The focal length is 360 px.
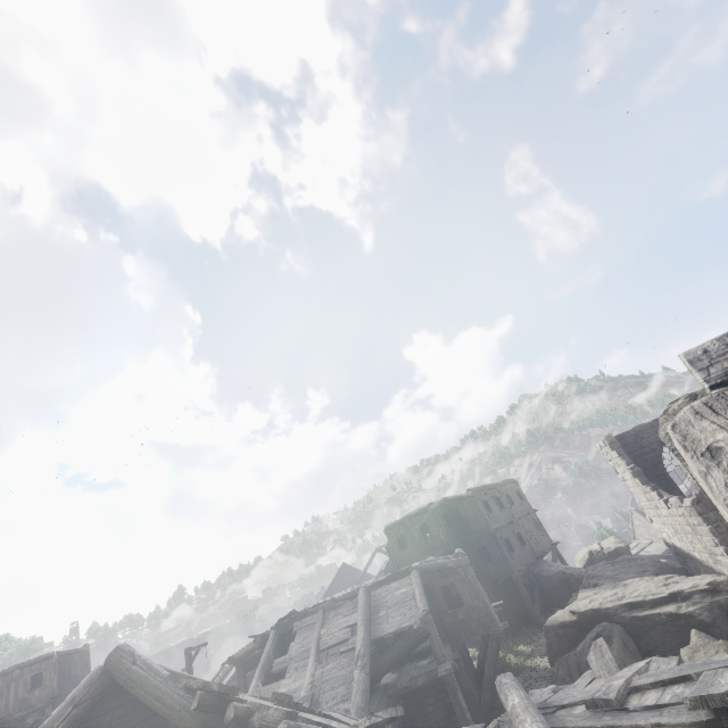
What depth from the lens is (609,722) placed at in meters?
5.09

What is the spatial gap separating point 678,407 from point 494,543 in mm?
26408

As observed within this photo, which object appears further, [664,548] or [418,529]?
[664,548]

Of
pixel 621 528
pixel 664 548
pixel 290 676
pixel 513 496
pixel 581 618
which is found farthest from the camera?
pixel 621 528

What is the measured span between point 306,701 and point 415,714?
17.2ft

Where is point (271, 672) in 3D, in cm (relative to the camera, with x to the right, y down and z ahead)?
(-365, 1215, 1432)

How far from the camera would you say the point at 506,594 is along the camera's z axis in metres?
25.4

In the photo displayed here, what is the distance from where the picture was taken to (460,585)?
15844mm

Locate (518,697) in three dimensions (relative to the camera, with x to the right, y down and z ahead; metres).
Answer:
(2.44, 5.29, 5.77)

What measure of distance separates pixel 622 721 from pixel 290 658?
13.4 meters

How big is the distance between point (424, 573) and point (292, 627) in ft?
21.3

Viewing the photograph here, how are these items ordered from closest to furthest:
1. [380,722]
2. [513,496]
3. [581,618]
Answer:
[380,722]
[581,618]
[513,496]

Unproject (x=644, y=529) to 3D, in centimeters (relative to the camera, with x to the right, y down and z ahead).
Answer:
(2881, 1701, 3741)

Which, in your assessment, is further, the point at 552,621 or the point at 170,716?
the point at 552,621

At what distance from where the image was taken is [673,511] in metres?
17.4

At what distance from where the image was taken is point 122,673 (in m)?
6.12

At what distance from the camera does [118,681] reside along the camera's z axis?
616cm

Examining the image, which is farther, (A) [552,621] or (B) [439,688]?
(A) [552,621]

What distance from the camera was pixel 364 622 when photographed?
46.5 ft

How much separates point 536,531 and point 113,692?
3061 centimetres

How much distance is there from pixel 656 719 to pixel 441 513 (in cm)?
2213

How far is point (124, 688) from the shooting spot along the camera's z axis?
643cm

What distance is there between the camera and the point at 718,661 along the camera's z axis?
18.7ft
